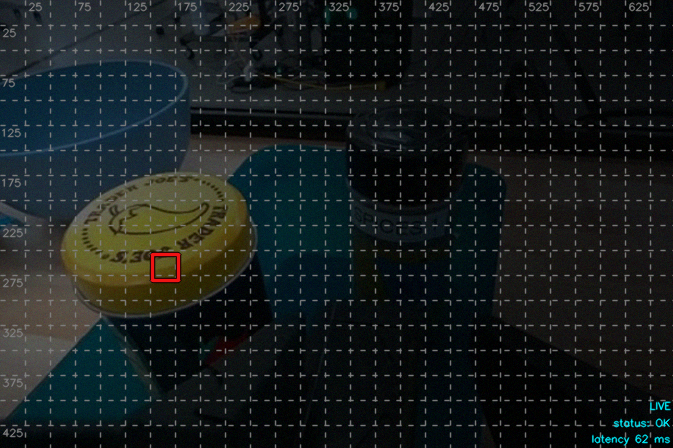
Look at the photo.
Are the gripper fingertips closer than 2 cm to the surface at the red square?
No.
